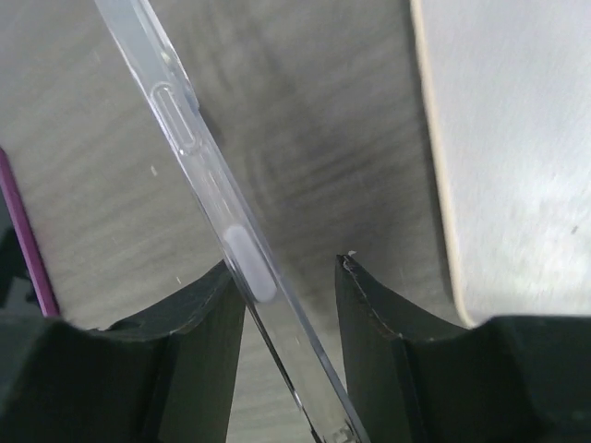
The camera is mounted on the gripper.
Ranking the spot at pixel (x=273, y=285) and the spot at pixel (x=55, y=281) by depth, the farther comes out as the spot at pixel (x=55, y=281).
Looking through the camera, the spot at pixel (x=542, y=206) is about 12 centimeters away.
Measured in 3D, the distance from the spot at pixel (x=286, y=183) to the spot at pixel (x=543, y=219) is 10 centimeters.
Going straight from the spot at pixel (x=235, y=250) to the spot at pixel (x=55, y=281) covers 17 centimeters.
